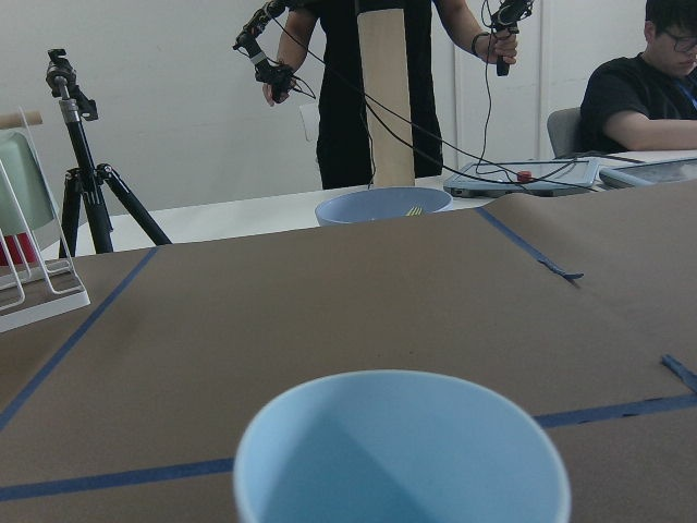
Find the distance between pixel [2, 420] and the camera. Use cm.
31.4
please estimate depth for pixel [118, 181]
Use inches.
30.8
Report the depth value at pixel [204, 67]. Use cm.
228.2
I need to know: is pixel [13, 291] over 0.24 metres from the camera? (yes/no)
Yes
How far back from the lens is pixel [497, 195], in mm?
1049
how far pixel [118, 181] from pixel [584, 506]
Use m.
0.764
